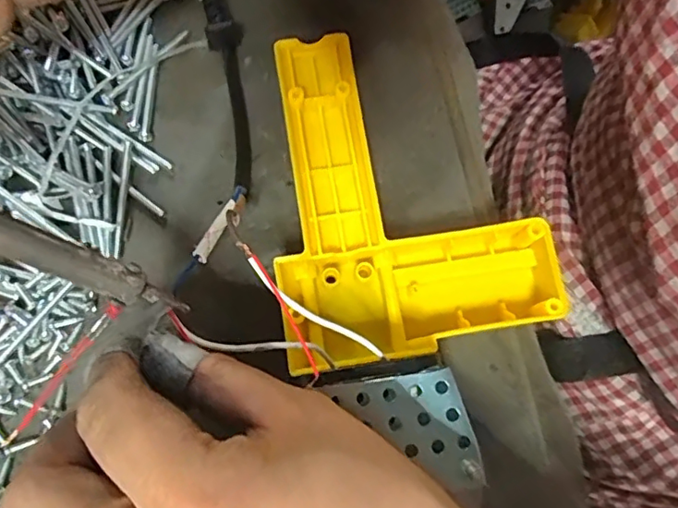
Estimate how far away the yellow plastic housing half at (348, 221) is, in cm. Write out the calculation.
Edge pixels: (274, 43), (565, 316)
Physical size ≈ 18.2 cm
Size in the image = √((565 - 274)² + (316 - 43)²) = 399 px
Focal length ≈ 560 px
Distance from the camera = focal length · physical size / size in the image = 560 · 18.2 / 399 = 25.5 cm
